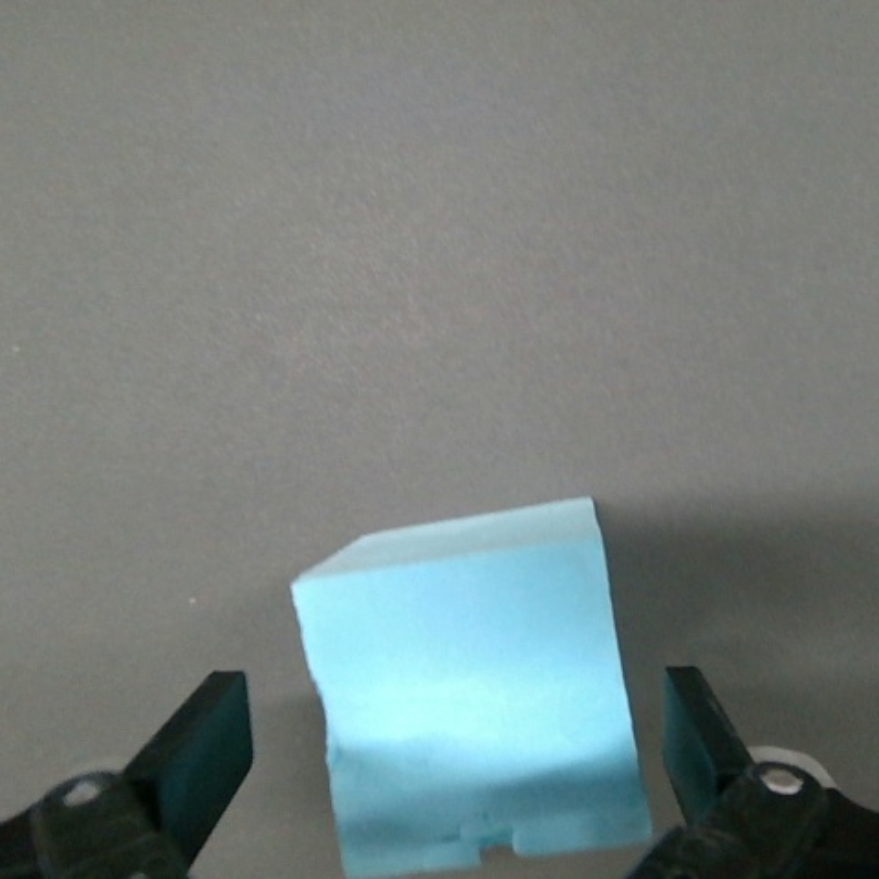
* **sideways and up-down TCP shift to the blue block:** 3 mm right / 27 mm up.
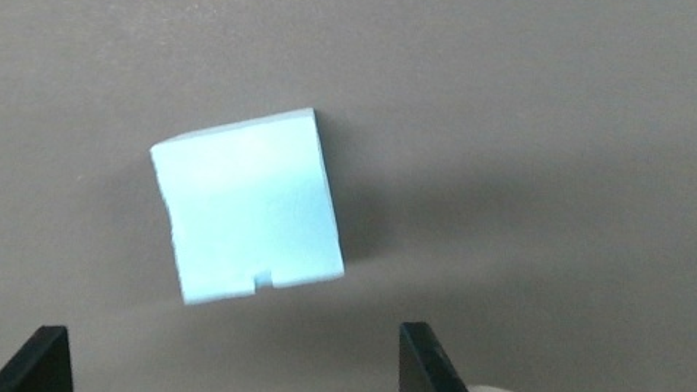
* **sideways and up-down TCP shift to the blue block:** 0 mm right / 46 mm up.
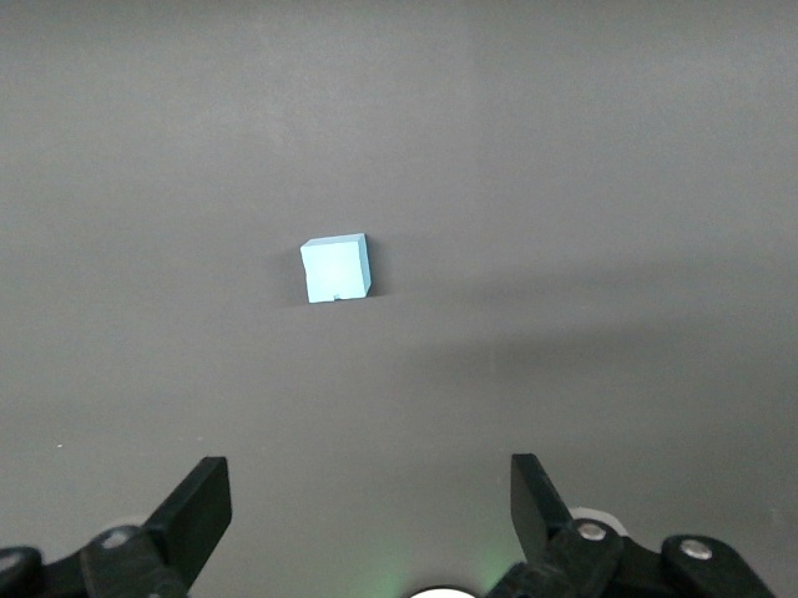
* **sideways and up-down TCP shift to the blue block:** 57 mm left / 77 mm up.
